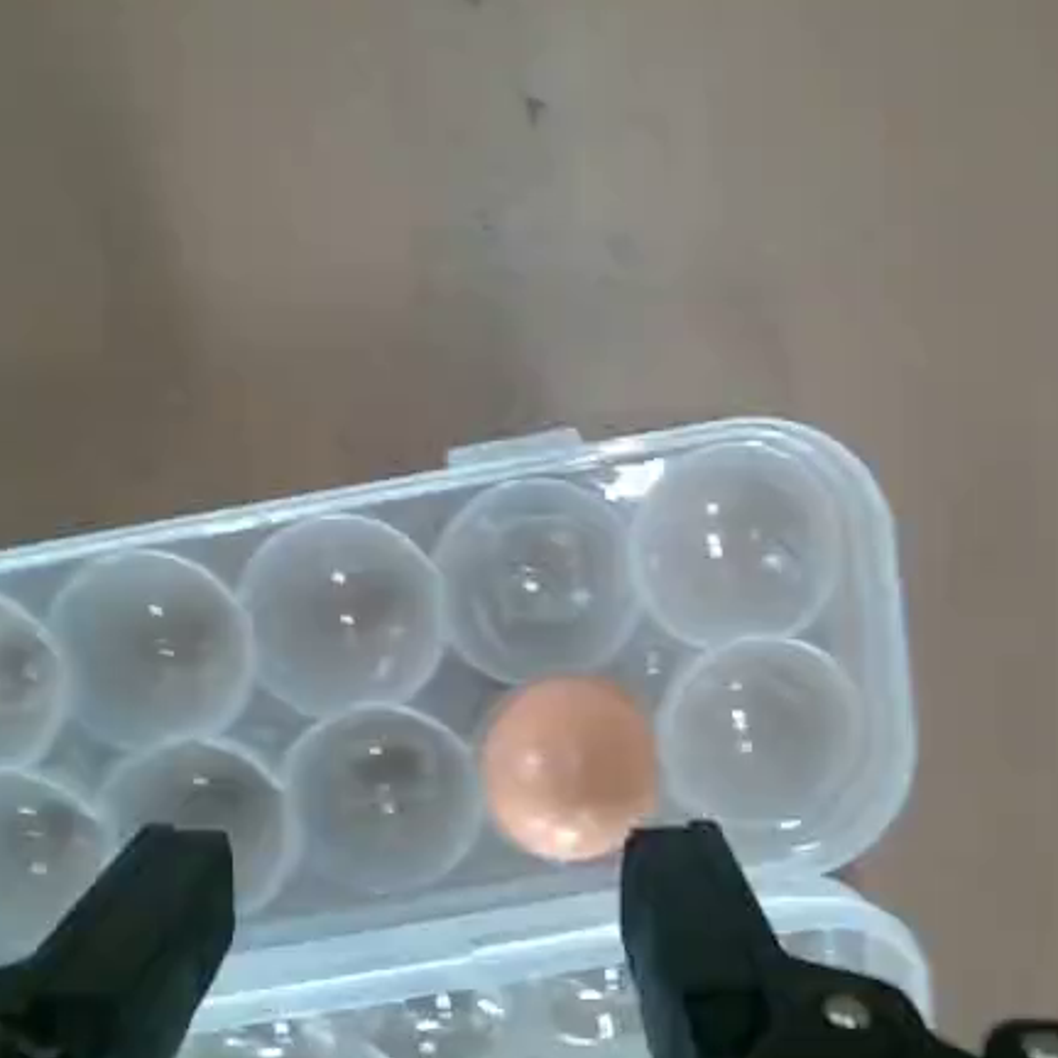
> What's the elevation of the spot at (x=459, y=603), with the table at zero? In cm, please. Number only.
2.2
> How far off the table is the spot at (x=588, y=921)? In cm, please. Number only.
3.6
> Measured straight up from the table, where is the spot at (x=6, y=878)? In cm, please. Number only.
1.7
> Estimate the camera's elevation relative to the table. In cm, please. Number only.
24.9
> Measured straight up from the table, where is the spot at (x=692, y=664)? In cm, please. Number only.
2.2
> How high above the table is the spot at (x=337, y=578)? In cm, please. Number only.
1.9
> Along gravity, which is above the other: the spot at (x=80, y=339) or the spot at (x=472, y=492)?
spot at (x=472, y=492)
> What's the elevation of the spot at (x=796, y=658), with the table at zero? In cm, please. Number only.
2.2
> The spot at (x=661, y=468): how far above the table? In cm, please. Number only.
2.7
